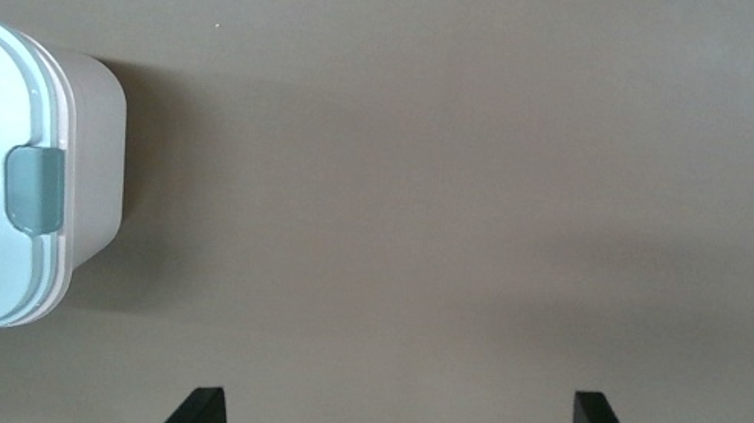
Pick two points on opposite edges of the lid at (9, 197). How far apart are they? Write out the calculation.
Physical size ≈ 22.4 cm
Edge pixels: (9, 29), (9, 322)
Size in the image = 322 - 29 = 293 px
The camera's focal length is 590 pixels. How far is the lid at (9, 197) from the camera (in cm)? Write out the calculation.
Depth = focal length * physical size / size in the image = 590 * 22.4 / 293 = 45.1 cm
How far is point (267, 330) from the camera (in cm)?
62.5
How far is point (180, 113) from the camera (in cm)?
57.8
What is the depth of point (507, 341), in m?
0.630
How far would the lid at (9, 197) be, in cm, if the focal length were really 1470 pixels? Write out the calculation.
Depth = focal length * physical size / size in the image = 1470 * 22.4 / 293 = 112.4 cm
